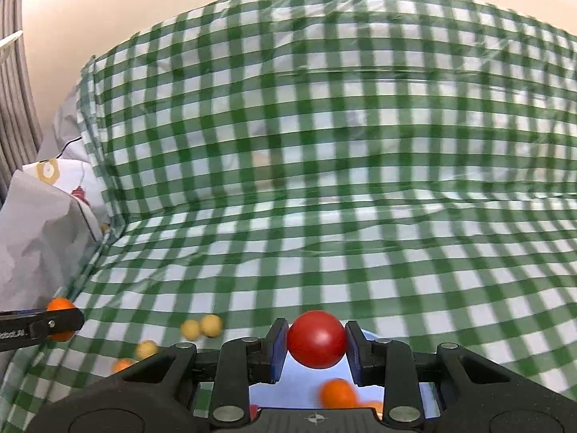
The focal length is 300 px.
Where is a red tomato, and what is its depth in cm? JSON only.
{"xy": [317, 339], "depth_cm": 12.8}
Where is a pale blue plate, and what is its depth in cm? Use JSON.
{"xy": [296, 383], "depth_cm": 28.6}
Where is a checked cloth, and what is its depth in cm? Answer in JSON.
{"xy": [360, 189], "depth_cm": 56.9}
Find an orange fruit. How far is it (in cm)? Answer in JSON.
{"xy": [338, 392], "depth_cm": 24.1}
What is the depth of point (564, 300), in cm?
31.2
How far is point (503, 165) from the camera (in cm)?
52.0
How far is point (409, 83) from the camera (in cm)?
47.0
